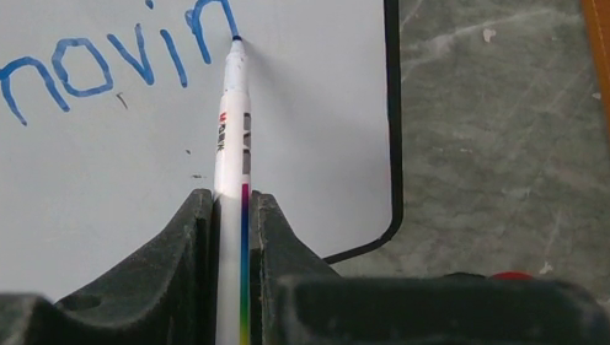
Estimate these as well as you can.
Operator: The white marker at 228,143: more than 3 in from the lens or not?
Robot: yes
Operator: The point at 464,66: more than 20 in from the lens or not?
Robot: no
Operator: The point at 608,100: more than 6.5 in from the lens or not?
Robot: yes
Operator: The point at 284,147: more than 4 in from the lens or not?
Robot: yes
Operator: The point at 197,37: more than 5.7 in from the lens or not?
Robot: yes
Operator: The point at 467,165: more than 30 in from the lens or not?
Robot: no
